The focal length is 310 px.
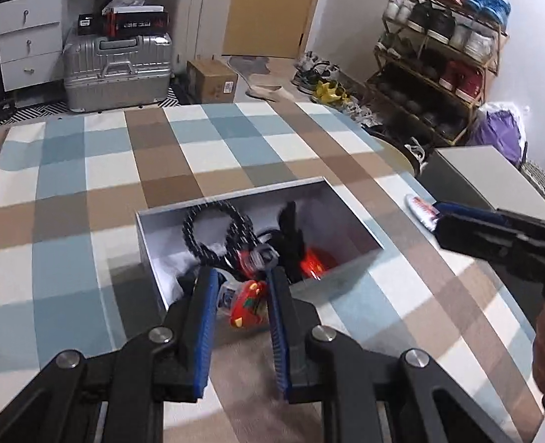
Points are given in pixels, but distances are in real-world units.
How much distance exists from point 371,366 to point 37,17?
1.557m

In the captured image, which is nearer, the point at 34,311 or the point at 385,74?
the point at 34,311

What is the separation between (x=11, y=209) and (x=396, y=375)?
35.8 cm

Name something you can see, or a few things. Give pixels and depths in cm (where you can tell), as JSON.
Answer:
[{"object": "checked bench", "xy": [52, 211], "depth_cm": 25.9}, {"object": "small red charm", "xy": [249, 303], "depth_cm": 11.7}, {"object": "black bead ring", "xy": [209, 230]}, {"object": "grey box", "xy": [346, 268], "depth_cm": 22.7}]

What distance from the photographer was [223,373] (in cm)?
20.8

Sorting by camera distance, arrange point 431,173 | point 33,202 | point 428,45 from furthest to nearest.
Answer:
point 428,45 > point 431,173 > point 33,202

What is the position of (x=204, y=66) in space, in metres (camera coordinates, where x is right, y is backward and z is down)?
(-0.308, -1.280, -0.727)

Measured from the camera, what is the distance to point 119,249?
0.838ft

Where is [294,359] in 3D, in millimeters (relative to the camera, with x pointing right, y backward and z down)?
(6, -75, 36)

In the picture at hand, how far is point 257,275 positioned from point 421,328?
18.9 centimetres

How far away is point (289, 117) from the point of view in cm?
51.2

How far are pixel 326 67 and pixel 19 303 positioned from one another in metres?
2.086

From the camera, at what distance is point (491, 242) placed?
4.76 inches

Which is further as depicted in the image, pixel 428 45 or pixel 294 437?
pixel 428 45

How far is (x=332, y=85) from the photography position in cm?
159.5

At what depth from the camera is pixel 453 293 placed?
32.0 centimetres

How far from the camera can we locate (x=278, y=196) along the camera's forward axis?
0.279 meters

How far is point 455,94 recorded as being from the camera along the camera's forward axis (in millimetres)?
1134
